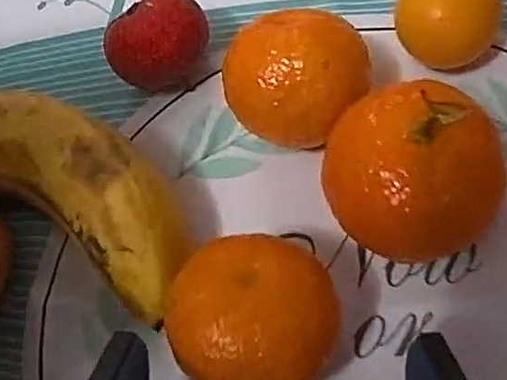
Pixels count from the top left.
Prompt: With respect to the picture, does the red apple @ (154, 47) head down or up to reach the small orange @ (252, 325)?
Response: down

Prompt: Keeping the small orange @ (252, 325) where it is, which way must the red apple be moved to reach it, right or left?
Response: right

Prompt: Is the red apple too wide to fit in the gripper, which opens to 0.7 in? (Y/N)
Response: Y.

